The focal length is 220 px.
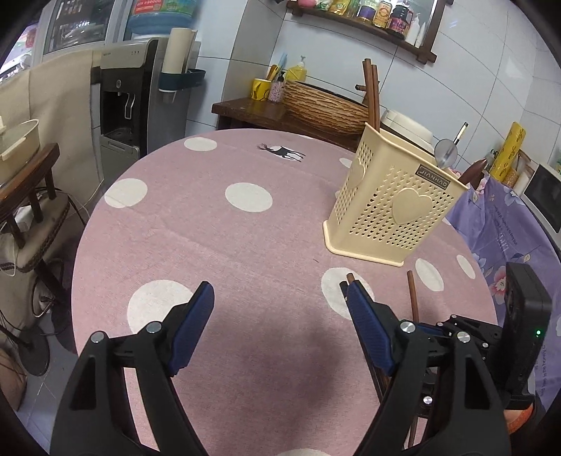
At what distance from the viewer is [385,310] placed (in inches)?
3.27

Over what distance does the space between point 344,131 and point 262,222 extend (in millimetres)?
586

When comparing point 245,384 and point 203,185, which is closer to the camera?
point 245,384

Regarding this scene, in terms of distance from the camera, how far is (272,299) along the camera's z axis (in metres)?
0.20

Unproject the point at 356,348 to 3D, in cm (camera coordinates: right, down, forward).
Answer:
(7.4, 11.9, 17.7)

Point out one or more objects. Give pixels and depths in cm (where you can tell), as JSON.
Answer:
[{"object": "dark wooden handle", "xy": [473, 172]}, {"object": "spoon bowl", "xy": [446, 154], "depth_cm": 21.6}]

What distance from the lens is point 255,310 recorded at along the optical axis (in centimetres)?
18.5

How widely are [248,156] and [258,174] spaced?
2.59 inches

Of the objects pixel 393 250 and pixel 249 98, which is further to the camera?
pixel 249 98

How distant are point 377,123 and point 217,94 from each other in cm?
74.9

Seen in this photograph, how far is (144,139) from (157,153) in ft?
1.47

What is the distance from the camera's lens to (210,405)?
11.2 cm

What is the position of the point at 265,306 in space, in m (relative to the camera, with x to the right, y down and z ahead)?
(-0.014, 0.074, 0.191)

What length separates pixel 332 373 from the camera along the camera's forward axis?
0.15 meters

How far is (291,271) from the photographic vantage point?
23.0 centimetres

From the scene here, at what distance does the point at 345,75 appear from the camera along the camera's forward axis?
33.30 inches

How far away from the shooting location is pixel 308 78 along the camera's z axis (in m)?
0.91

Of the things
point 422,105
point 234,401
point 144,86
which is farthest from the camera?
point 422,105
